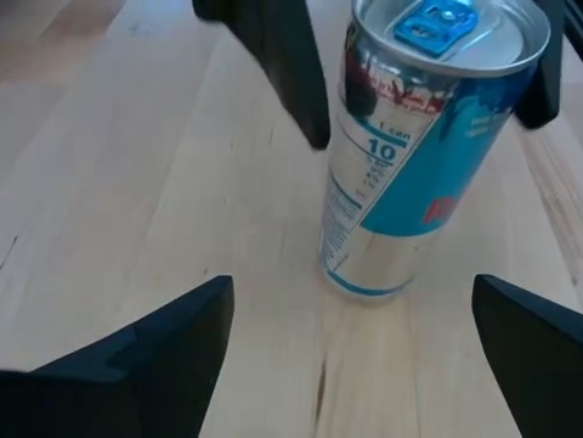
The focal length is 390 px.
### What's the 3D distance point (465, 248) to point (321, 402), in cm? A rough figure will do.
12 centimeters

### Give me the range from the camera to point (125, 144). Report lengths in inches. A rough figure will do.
10 inches

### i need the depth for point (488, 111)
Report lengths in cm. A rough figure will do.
10 centimeters

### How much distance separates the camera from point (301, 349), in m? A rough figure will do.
0.18 meters

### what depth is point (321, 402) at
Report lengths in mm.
170 millimeters

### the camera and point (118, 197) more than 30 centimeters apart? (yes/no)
no

